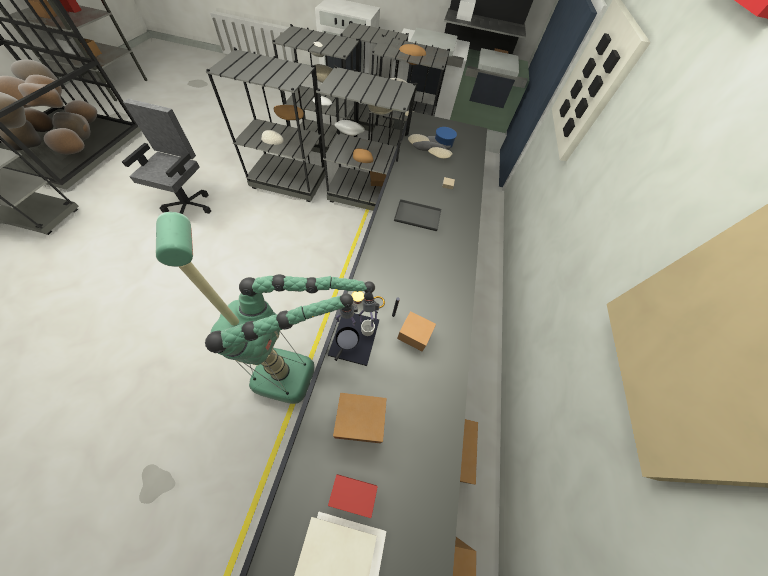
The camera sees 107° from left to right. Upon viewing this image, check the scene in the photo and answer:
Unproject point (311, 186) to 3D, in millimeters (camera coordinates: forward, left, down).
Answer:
(4053, 1027, -1438)

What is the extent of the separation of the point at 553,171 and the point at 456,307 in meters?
1.970

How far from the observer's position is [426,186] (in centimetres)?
322.0

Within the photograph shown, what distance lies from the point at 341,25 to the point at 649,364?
5.938 meters

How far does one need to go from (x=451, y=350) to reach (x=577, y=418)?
890mm

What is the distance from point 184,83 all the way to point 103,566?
23.322ft

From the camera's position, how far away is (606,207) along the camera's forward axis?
6.794 feet

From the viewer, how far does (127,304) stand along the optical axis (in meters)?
3.118

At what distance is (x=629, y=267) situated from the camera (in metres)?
1.724

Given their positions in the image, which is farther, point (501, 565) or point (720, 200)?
point (501, 565)

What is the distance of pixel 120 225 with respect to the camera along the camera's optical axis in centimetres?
365.0

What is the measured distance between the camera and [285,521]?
5.293 feet

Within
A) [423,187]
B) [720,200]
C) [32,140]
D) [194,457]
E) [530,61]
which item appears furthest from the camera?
[530,61]

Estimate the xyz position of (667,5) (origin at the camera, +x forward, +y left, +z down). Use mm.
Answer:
(1966, -1949, -1942)

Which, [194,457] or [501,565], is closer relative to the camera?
[501,565]

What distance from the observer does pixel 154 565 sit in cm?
210.6

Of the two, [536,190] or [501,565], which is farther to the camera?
[536,190]

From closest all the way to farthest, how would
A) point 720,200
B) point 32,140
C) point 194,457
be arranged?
point 720,200 < point 194,457 < point 32,140

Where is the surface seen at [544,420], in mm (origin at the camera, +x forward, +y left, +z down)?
(2166, -1216, 1004)

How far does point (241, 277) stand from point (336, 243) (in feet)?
4.054

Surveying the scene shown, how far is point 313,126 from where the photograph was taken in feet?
15.791

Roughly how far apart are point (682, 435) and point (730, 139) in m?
1.354

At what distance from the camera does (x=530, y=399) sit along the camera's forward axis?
2.424 m
